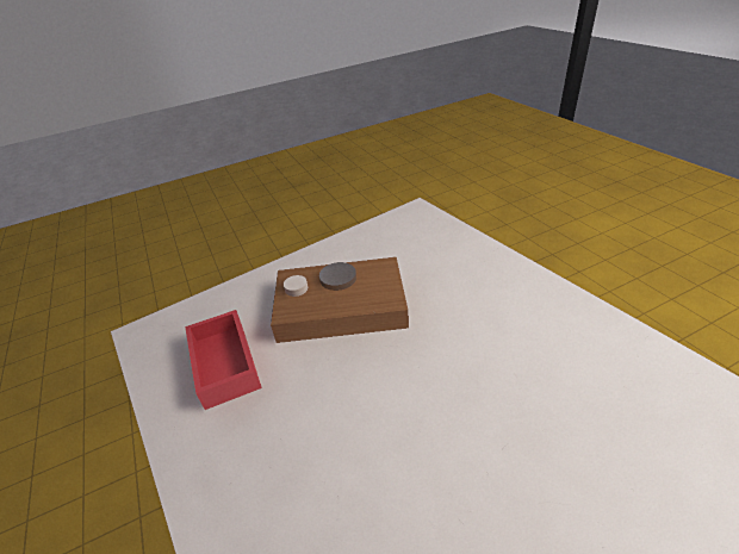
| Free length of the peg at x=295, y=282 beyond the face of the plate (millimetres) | 8 mm |
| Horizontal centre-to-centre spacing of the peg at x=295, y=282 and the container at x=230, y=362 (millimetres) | 91 mm |
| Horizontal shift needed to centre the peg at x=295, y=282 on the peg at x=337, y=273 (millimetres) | 41 mm |
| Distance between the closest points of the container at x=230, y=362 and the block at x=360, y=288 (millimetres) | 24 mm |
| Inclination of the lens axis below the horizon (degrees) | 39° |
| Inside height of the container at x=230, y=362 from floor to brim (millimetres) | 17 mm |
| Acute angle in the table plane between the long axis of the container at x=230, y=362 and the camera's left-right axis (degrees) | 66° |
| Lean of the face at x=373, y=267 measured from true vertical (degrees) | 90° |
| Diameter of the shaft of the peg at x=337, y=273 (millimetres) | 36 mm |
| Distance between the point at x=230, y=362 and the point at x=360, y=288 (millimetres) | 133 mm |
